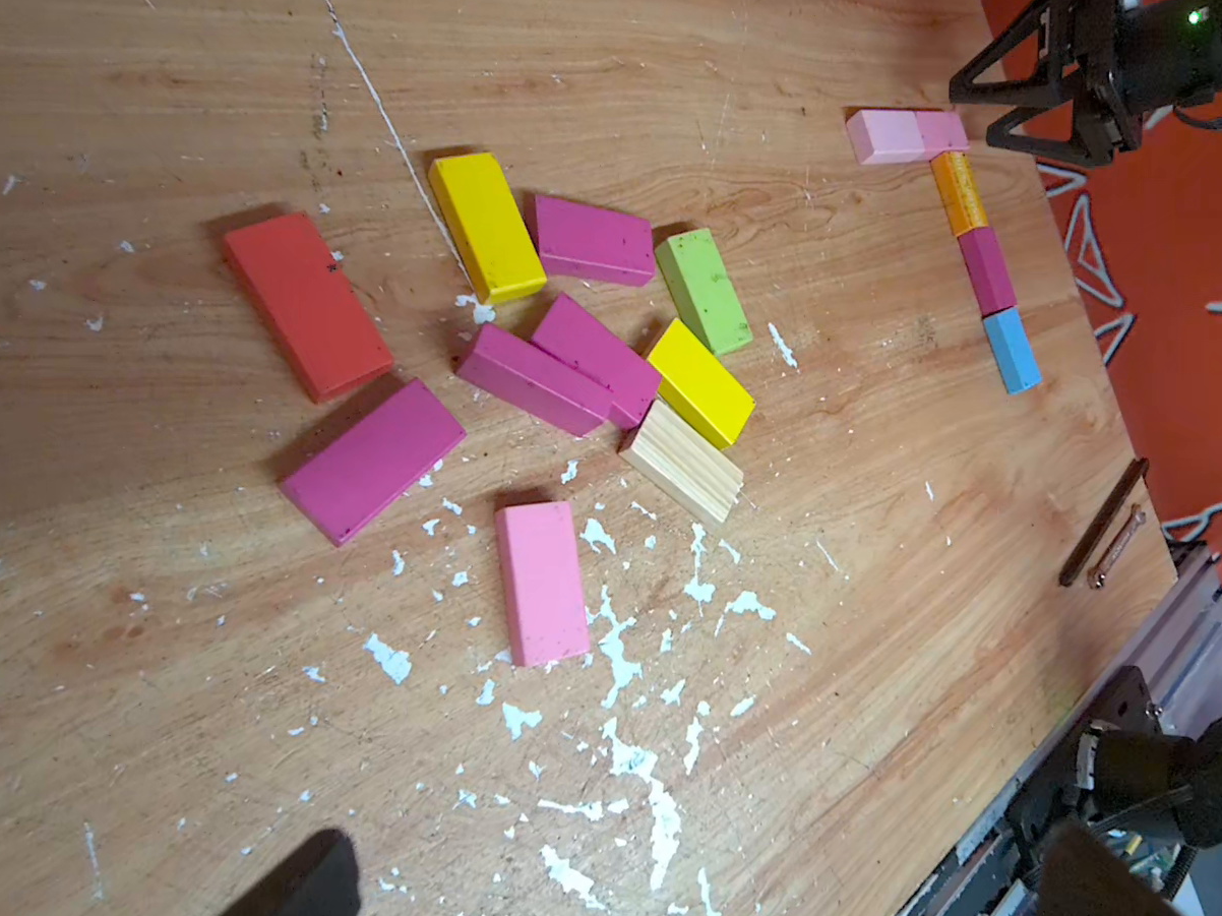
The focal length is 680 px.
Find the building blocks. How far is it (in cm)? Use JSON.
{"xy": [536, 378], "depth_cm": 27.7}
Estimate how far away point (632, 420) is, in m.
0.310
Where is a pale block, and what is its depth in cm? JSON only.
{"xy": [684, 463], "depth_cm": 32.2}
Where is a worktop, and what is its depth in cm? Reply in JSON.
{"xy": [31, 96], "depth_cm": 22.3}
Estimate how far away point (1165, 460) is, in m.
0.678
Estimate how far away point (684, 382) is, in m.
0.331
